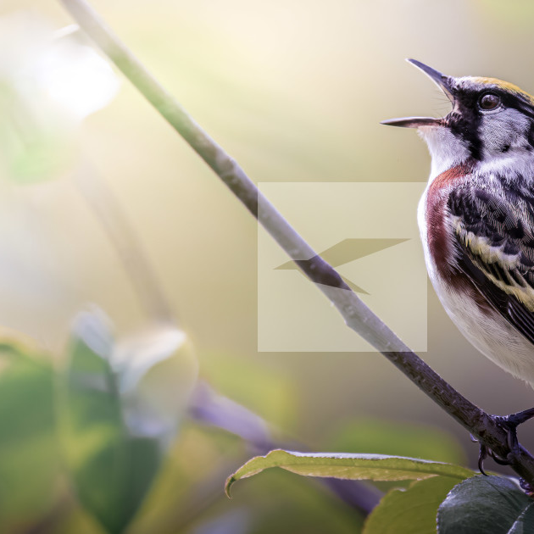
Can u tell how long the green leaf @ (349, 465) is 4.7 cm
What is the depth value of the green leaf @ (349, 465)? 15.0 cm
